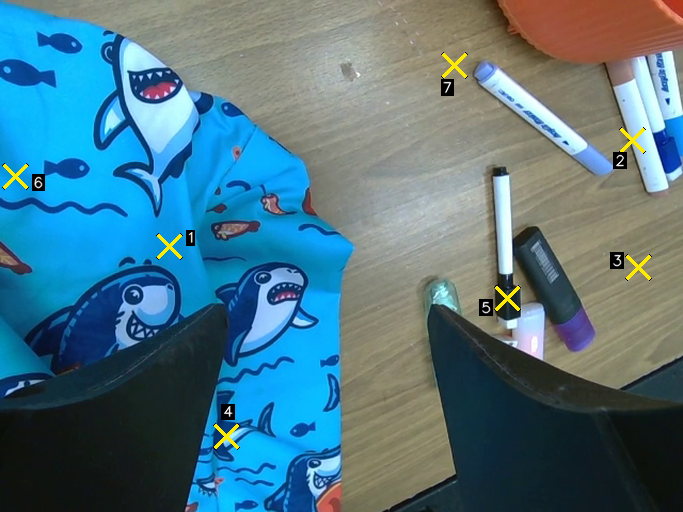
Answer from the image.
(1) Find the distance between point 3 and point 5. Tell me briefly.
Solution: Close to 13.2 centimetres.
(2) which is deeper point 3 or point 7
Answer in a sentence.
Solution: The more distant is point 3.
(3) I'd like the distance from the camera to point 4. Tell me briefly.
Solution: Roughly 24.7 centimetres from the viewpoint.
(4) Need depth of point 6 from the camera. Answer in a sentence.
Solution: It's roughly 16.2 centimetres from the lens.
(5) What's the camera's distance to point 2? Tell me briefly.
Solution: Around 29.1 centimetres.
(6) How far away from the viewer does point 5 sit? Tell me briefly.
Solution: 28.6 centimetres from the camera.
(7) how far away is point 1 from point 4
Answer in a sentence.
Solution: I get 13.1 centimetres.
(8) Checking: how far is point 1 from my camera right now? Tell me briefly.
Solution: 17.8 centimetres, roughly.
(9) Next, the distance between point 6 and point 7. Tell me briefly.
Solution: 22.6 centimetres
